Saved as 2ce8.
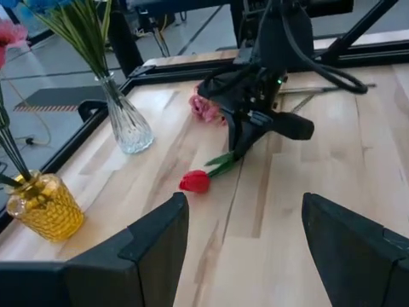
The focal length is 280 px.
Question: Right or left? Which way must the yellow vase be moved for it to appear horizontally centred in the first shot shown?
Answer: right

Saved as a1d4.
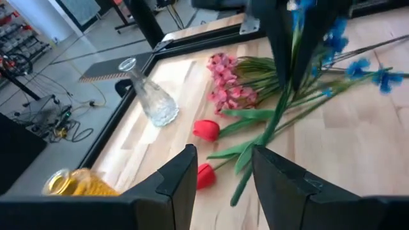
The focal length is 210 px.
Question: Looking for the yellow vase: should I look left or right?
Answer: left

